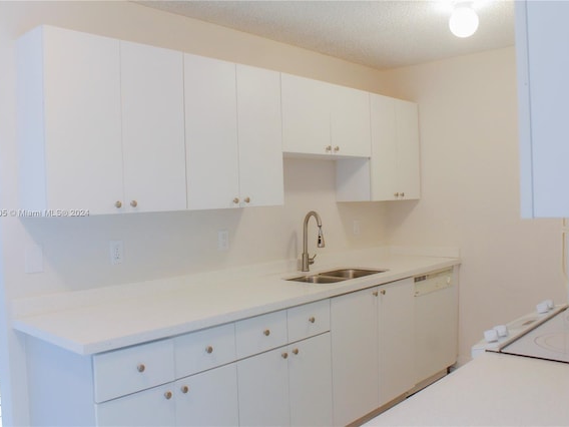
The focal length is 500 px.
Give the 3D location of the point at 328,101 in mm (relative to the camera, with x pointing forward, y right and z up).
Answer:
(3312, 286, 734)

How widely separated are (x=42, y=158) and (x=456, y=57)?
323 centimetres

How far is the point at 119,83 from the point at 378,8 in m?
1.51

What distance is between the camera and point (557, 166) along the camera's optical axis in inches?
30.4

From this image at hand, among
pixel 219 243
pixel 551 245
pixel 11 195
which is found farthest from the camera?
pixel 551 245

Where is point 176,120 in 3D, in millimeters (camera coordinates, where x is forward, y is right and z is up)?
(2456, -526, 452)

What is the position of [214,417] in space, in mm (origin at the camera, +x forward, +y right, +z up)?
(2180, -302, -883)

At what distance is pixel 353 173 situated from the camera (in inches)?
150

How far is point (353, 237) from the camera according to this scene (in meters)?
4.09

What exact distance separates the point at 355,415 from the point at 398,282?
2.96 feet

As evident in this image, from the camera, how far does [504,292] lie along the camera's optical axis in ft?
12.7

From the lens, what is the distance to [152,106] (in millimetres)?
2365

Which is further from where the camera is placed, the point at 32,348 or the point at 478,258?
the point at 478,258

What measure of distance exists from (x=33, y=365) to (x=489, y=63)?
3.63 metres

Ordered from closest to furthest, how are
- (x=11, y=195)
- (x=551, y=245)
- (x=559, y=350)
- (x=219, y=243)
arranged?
(x=559, y=350) → (x=11, y=195) → (x=219, y=243) → (x=551, y=245)

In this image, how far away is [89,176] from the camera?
216cm

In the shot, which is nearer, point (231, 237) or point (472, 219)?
point (231, 237)

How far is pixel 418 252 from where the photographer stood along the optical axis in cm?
429

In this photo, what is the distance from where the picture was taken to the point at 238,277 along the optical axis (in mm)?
3147

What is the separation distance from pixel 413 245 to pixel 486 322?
840mm

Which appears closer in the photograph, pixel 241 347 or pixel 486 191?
pixel 241 347

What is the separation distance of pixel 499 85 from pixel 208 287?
8.72 feet

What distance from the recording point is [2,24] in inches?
86.7
